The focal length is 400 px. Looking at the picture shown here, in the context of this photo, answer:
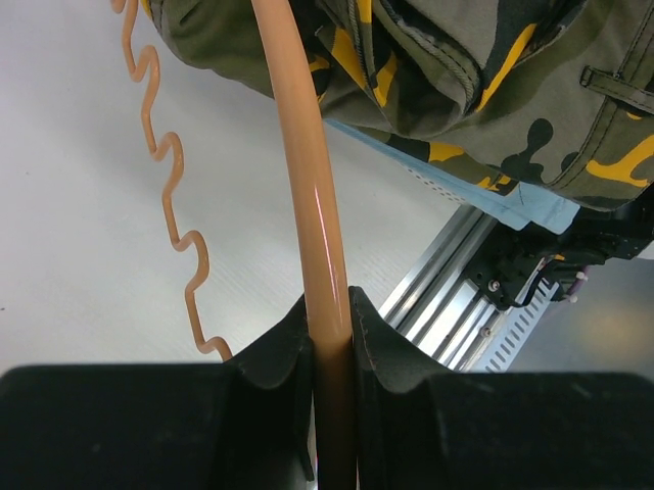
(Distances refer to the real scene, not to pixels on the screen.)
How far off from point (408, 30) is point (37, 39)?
1.113ft

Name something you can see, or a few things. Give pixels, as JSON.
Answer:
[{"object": "orange hanger", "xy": [306, 203]}]

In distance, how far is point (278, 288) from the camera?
14.92 inches

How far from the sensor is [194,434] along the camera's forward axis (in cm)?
3.2

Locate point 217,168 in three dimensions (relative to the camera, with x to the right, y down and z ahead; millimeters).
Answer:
(-106, -70, 366)

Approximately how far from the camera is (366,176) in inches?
16.29

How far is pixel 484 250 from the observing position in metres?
0.449

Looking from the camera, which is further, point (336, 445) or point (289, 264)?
point (289, 264)

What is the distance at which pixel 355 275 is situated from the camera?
1.326 feet

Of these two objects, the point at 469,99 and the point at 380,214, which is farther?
the point at 380,214

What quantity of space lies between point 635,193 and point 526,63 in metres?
0.095

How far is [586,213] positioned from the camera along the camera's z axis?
348mm

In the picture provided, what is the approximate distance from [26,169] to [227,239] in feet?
0.550

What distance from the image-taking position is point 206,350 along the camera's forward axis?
0.353 m

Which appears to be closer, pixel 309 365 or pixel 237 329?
pixel 309 365

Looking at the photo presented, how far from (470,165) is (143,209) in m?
0.268

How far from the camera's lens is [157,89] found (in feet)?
1.153

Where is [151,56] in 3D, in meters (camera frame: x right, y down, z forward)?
(-0.159, -0.167, 0.348)
